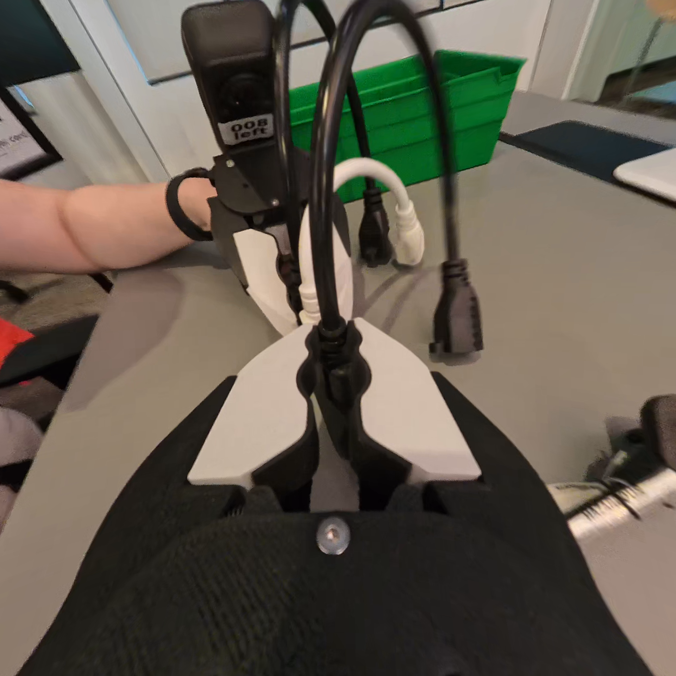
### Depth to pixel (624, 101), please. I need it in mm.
around 2344 mm

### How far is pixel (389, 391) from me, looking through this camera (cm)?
around 8.7 cm

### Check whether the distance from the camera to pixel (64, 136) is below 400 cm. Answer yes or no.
yes

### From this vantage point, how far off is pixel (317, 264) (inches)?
around 4.3 in

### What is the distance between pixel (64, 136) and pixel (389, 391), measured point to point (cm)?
around 289.2 cm

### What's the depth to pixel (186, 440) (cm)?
around 7.2 cm

